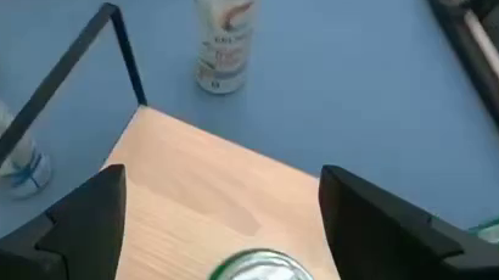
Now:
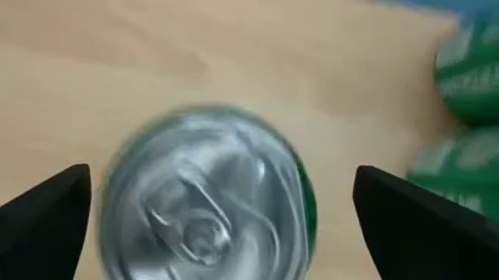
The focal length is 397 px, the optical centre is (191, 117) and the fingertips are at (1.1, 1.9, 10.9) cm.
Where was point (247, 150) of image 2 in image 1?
[296, 277]
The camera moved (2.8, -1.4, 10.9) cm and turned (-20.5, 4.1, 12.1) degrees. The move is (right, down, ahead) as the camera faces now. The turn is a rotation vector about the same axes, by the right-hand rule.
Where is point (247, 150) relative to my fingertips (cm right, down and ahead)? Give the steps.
In image 1: (296, 277)
Lens distortion: small
Corrected for the turn = (296, 277) rotated by (20.5, -4.1, -12.1) degrees = (275, 107)
Shift in y = 107 - 150 = -43 px
Pixels from centre = 107 - 117 = -10 px
Depth = (focal length * move down - pixels from centre * move ahead) / shift = (397 * (-1.4) - (-10) * 10.9) / (-43) = (-555.8 - (-109)) / (-43) = -446.8 / (-43) = 10.4 cm
Right of the camera = (x - centre x) * depth / focal length = (247 - 191) * 10.4 / 397 = 1.5 cm
Down from the camera = (y - centre y) * depth / focal length = (150 - 117) * 10.4 / 397 = 0.9 cm
Offset = (right, down, depth) - fingertips = (1.5, 0.9, 10.4) - (1.1, 1.9, 10.9) = (0.4, -1.0, -0.5) cm
Would the fingertips close on that exact spot? maybe
